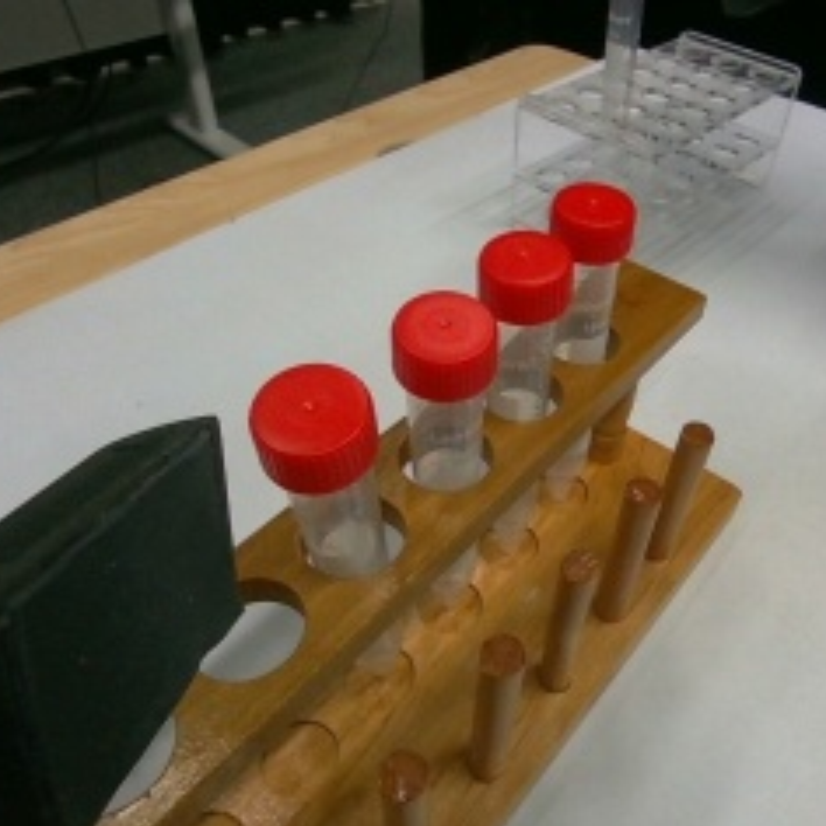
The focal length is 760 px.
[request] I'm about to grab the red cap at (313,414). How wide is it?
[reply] I'd put it at 0.020 metres.
